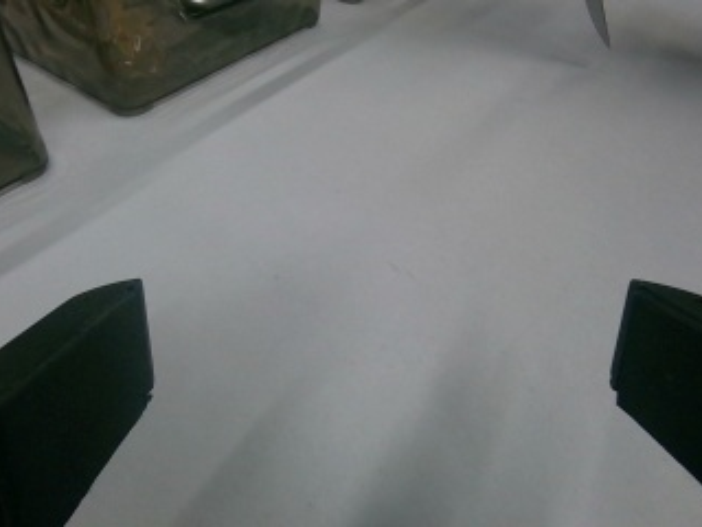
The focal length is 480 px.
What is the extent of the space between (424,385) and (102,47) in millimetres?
173

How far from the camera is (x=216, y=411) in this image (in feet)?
0.415

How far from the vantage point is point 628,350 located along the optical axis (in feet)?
0.257

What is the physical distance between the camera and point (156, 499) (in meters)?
0.110

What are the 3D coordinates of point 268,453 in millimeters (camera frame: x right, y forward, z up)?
(-21, 122, -49)

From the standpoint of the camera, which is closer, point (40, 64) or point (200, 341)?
point (200, 341)

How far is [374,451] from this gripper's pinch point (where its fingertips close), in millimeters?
46

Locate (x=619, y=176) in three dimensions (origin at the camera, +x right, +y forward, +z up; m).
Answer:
(0.130, 0.232, 0.042)

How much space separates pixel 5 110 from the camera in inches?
5.90

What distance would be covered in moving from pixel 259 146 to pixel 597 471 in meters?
0.169

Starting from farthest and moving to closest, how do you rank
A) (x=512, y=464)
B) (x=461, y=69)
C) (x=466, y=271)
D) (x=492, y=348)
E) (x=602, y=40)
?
(x=602, y=40) > (x=461, y=69) > (x=466, y=271) > (x=492, y=348) > (x=512, y=464)

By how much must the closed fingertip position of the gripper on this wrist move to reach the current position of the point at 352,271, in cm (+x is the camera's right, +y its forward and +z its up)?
(-0.7, 5.4, 0.4)

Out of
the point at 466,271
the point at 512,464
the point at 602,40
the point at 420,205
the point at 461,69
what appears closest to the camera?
the point at 512,464

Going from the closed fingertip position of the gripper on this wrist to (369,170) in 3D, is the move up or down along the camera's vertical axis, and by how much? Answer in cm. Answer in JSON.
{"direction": "up", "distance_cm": 4.7}

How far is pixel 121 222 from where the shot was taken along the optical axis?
0.164 metres

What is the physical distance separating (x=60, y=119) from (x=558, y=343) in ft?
0.701

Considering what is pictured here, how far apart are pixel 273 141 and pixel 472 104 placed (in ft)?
0.377

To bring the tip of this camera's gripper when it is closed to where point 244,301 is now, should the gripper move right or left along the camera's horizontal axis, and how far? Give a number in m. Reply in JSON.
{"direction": "left", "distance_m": 0.041}

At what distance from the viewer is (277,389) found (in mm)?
134

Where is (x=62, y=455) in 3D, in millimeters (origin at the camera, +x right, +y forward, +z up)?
(-38, 62, -26)

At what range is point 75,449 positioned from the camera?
64 mm

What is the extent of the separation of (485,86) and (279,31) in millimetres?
120

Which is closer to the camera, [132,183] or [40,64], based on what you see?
[132,183]

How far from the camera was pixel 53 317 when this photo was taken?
69 mm

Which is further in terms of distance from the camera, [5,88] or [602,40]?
[602,40]

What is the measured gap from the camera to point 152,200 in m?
0.173

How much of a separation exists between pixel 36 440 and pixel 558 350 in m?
0.148
